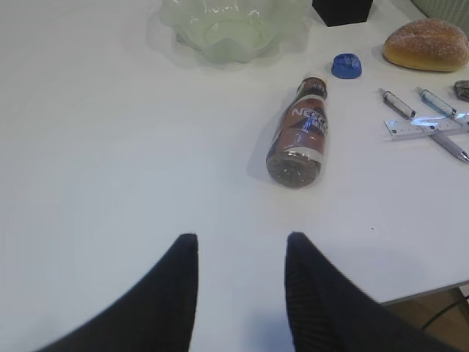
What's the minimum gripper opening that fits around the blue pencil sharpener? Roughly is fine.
0.04 m.
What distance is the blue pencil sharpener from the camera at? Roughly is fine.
0.51 m.
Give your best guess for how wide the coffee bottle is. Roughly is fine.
0.05 m.
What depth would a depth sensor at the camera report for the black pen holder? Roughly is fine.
0.59 m.
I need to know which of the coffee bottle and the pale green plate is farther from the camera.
The pale green plate.
